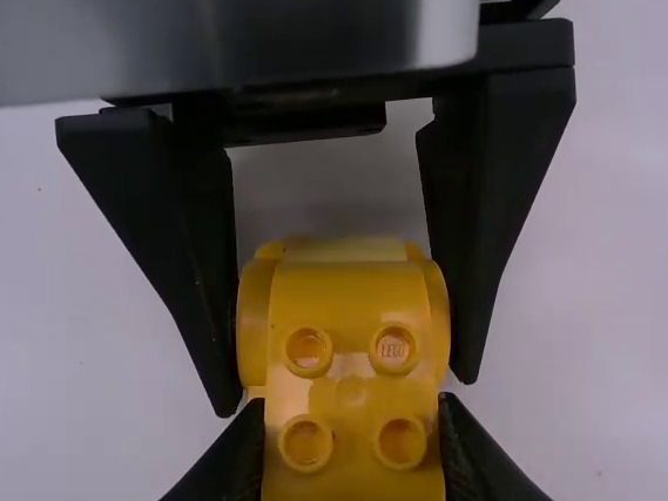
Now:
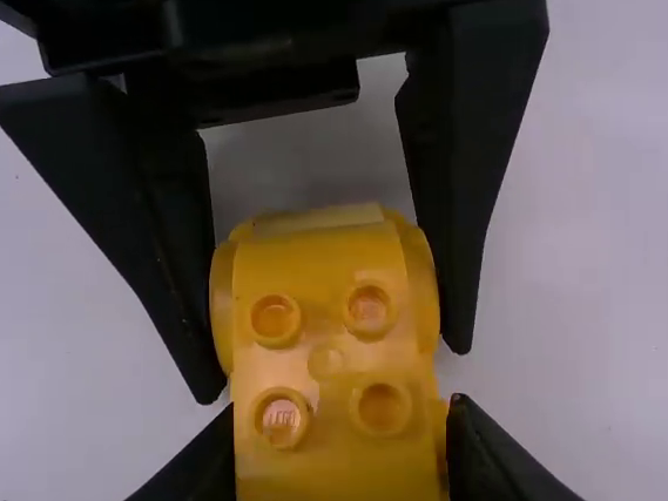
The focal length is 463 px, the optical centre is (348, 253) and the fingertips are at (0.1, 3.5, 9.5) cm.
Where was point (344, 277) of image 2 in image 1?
[373, 316]
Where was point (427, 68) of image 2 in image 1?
[456, 117]
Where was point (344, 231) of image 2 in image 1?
[371, 272]
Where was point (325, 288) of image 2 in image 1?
[355, 325]
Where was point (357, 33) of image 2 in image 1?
[396, 88]
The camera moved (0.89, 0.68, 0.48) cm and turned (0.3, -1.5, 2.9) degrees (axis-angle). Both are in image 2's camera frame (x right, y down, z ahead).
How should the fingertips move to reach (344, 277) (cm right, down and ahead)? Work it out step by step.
Same point in image 1: (373, 316)
Lens distortion: small
With the camera's turn undone = (373, 316) rotated by (-0.3, 1.5, -2.9) degrees = (388, 317)
Parallax in x = 388 - 344 = 44 px
Pixels from centre = 388 - 348 = 40 px
Depth = (focal length * move right - pixels from centre * move ahead) / parallax = (463 * 0.89 - 40 * 0.48) / 44 = (412.07 - 19.2) / 44 = 392.87 / 44 = 8.9 cm
Right of the camera = (x - centre x) * depth / focal length = (344 - 348) * 8.9 / 463 = -0.1 cm
Down from the camera = (y - centre y) * depth / focal length = (277 - 253) * 8.9 / 463 = 0.5 cm
From the fingertips = (right, down, depth) - fingertips = (-0.1, 0.5, 8.9) - (0.1, 3.5, 9.5) = (-0.2, -3.0, -0.6) cm
If I closed now, would that point be between the fingertips? no
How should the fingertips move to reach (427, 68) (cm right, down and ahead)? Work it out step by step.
Same point in image 1: (456, 117)
Lens distortion: small
With the camera's turn undone = (456, 117) rotated by (-0.3, 1.5, -2.9) degrees = (462, 113)
Parallax in y = 113 - 68 = 45 px
Pixels from centre = 113 - 253 = -140 px
Depth = (focal length * move down - pixels from centre * move ahead) / parallax = (463 * 0.68 - (-140) * 0.48) / 45 = (314.84 - (-67.2)) / 45 = 382.04 / 45 = 8.5 cm
Right of the camera = (x - centre x) * depth / focal length = (427 - 348) * 8.5 / 463 = 1.5 cm
Down from the camera = (y - centre y) * depth / focal length = (68 - 253) * 8.5 / 463 = -3.4 cm
From the fingertips = (right, down, depth) - fingertips = (1.5, -3.4, 8.5) - (0.1, 3.5, 9.5) = (1.4, -6.9, -1.0) cm
If I closed now, would that point be between the fingertips? no
